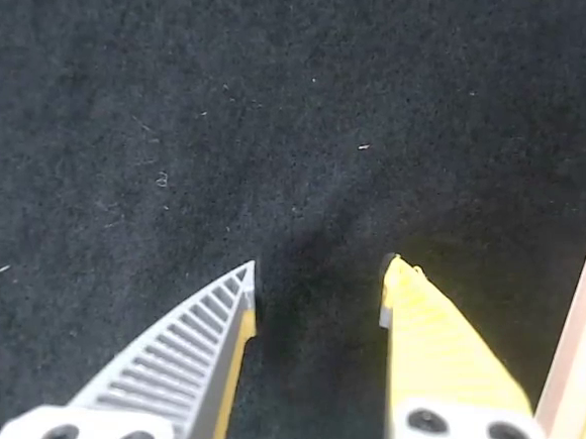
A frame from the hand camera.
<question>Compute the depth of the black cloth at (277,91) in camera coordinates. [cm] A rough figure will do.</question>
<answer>15 centimeters</answer>
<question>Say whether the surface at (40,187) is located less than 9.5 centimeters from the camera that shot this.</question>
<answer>no</answer>
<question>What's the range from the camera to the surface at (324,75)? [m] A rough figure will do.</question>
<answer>0.15 meters</answer>
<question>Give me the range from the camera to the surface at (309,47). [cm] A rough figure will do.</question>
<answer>15 centimeters</answer>
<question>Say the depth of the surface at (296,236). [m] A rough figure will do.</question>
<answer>0.15 meters</answer>
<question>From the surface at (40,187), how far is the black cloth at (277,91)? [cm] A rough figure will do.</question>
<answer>8 centimeters</answer>
